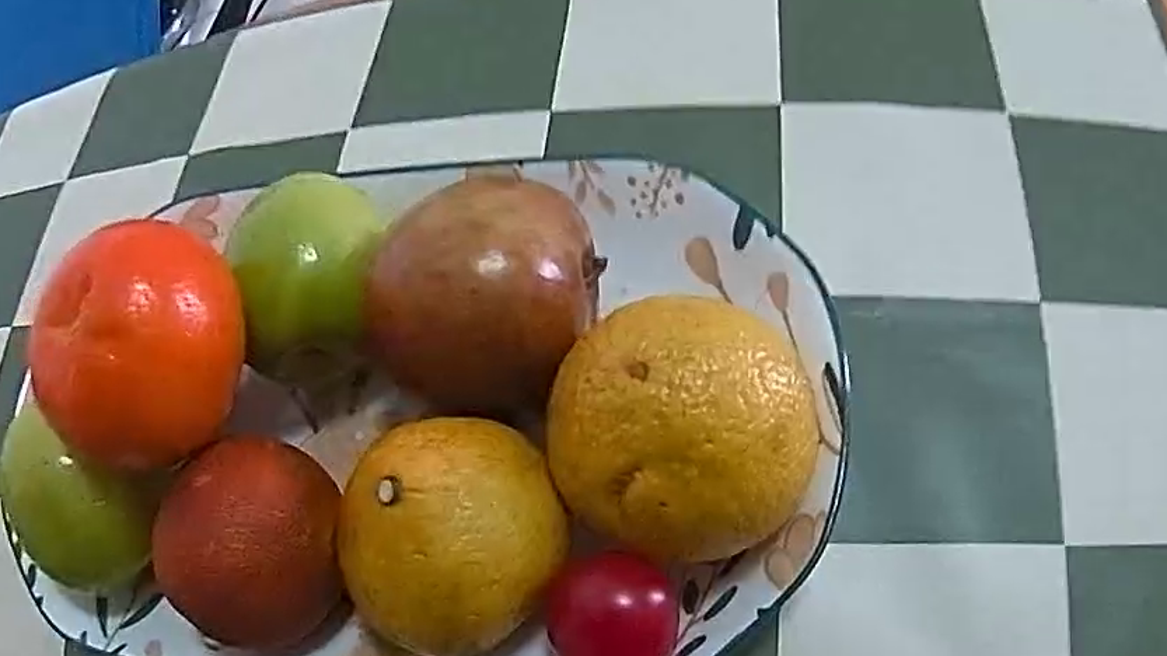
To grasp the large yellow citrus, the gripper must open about 6 cm.
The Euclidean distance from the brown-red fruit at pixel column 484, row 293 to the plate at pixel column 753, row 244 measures 8 cm.
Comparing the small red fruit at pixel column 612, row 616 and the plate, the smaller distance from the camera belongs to the small red fruit.
